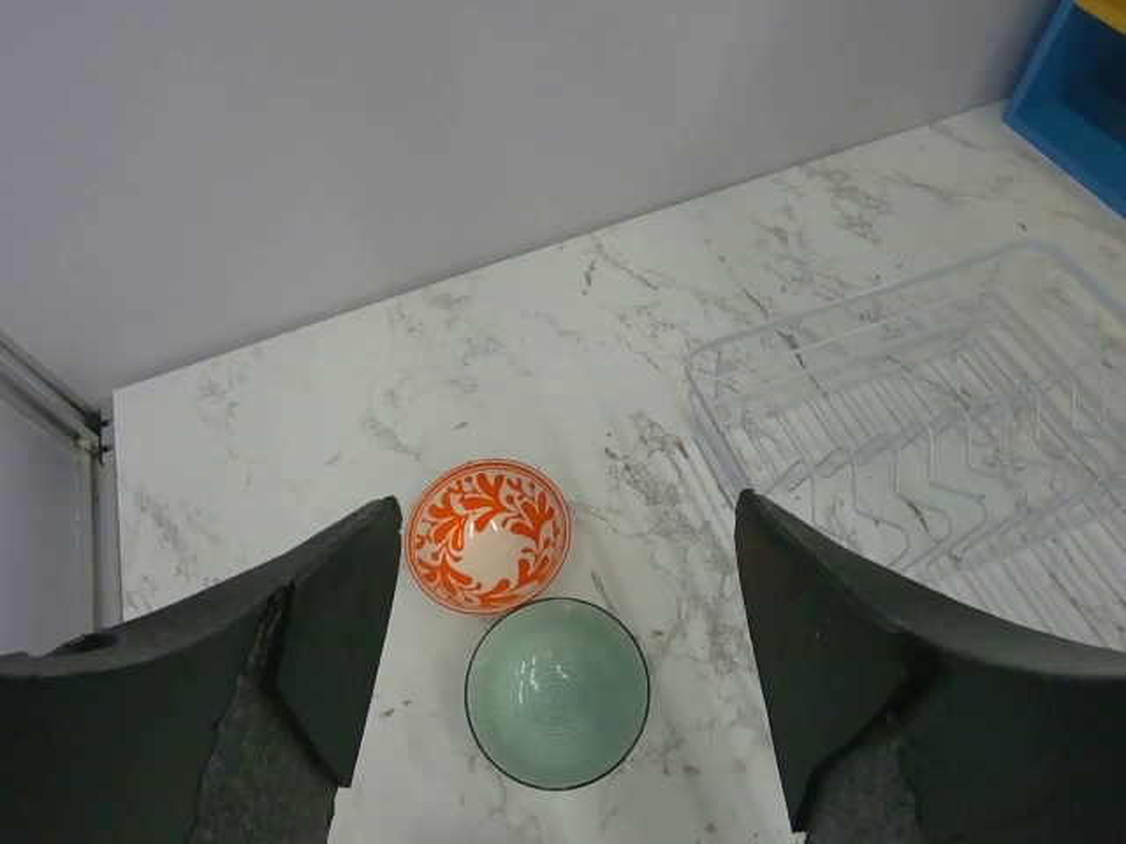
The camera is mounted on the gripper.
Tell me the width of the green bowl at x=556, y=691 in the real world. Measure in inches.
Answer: 4.4
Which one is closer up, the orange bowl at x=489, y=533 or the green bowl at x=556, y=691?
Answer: green bowl
